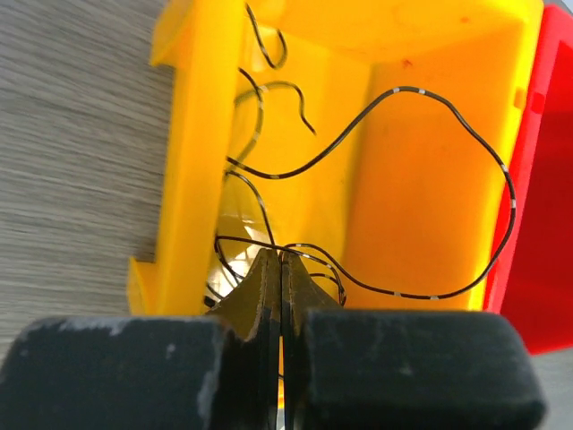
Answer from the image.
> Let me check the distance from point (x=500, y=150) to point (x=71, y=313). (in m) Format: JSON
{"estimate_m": 0.173}
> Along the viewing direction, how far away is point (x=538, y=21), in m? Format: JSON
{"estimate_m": 0.120}
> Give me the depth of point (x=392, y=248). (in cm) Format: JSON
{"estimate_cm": 16.3}
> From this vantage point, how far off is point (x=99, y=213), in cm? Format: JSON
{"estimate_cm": 13.6}
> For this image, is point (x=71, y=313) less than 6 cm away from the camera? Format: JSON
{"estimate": false}
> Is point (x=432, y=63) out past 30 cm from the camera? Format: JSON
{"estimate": false}
